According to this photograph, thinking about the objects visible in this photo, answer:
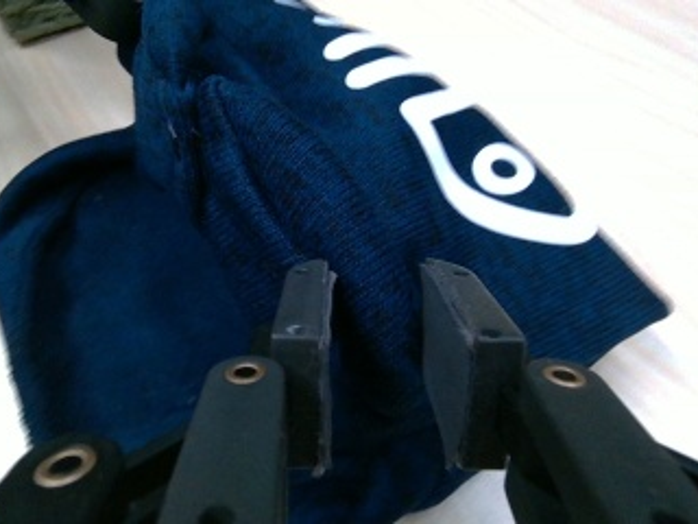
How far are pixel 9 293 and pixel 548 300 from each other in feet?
0.625

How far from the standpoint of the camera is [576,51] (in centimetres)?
27.1

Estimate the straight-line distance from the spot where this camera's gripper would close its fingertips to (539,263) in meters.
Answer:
0.062

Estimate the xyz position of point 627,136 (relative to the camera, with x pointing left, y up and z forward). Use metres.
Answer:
(-0.134, 0.061, 0.234)

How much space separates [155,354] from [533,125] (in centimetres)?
20.4

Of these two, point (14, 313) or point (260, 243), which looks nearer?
point (260, 243)

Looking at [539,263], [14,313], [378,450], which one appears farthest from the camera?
[14,313]

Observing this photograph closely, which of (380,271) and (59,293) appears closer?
(380,271)

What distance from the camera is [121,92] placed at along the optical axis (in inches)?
10.09

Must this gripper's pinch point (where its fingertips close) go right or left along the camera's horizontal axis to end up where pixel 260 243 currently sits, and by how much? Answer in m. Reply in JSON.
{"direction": "left", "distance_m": 0.024}

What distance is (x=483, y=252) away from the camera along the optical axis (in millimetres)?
132

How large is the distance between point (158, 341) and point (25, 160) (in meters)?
0.133

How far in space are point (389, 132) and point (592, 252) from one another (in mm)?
73

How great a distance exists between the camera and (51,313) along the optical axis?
17.9cm

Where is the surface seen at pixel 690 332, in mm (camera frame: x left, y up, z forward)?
(-126, -26, 179)

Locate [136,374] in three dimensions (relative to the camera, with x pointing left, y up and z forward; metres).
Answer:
(0.077, -0.041, 0.168)

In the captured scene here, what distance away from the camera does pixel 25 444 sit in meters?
0.156

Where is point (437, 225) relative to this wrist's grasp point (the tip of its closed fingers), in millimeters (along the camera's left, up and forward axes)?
(-19, 18, 14)

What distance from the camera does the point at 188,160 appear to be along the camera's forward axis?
0.109 metres

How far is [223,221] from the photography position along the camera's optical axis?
0.370 ft

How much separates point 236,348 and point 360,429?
77 mm

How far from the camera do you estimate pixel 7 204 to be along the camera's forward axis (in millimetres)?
190

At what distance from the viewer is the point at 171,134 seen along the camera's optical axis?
11.4cm

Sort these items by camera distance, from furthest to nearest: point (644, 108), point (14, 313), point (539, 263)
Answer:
point (644, 108)
point (14, 313)
point (539, 263)

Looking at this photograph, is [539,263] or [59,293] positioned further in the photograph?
[59,293]

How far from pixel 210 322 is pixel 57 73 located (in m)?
0.198

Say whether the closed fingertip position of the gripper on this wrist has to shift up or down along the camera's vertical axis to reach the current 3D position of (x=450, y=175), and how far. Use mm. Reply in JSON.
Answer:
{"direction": "up", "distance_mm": 34}
